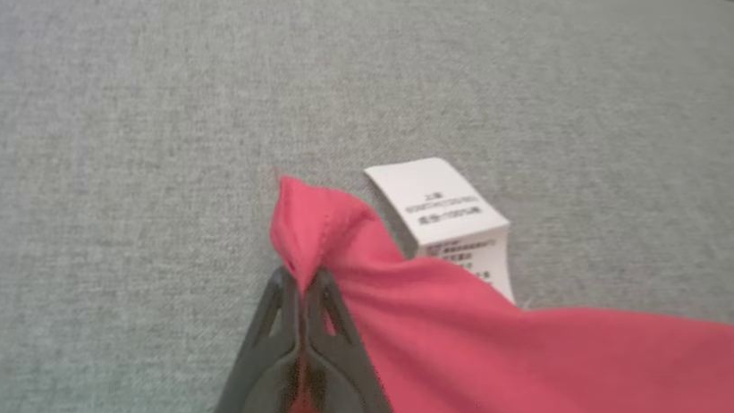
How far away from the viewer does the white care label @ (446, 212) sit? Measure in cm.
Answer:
Approx. 12.6 centimetres
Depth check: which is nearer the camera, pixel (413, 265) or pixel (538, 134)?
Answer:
Pixel (413, 265)
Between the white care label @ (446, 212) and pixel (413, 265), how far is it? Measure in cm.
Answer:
Approx. 2.1 centimetres
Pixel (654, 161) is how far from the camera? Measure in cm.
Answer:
Approx. 17.1 centimetres
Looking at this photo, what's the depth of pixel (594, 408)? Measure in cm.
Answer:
Approx. 11.4 centimetres
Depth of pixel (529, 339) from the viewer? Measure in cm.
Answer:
Approx. 11.6 centimetres
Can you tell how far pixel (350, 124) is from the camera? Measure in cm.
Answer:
Approx. 14.2 centimetres
